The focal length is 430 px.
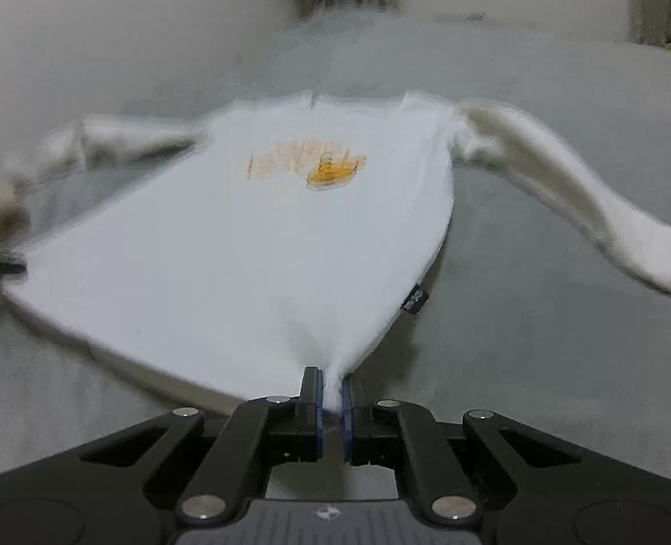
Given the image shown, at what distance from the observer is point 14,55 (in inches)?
37.67

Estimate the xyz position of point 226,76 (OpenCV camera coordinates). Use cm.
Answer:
(-24.1, -43.7, 85.7)

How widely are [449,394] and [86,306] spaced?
0.275m

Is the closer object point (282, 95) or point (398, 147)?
point (398, 147)

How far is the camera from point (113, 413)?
227 mm

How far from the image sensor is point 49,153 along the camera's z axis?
0.544 metres

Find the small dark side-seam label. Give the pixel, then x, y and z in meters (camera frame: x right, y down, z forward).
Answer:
[413,301], at (0.050, 0.018, 0.269)

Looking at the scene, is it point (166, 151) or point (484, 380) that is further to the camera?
point (166, 151)

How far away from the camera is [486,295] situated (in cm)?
27.5

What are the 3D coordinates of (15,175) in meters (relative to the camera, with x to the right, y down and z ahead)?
(-0.549, -0.170, 0.568)

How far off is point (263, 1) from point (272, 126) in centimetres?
209.0

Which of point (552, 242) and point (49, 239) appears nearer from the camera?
point (552, 242)

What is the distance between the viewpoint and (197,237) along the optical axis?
358mm

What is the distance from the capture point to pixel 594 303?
25.5cm

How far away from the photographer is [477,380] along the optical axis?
0.227 metres

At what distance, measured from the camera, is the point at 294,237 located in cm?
33.8

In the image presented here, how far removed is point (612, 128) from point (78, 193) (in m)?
0.736

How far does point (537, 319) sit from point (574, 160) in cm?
17.3
